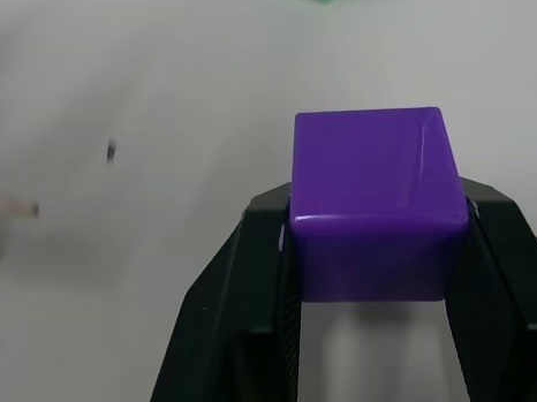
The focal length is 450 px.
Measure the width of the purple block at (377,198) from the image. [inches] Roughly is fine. ~1 in.
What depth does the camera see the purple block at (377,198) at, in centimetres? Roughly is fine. ~7 cm.
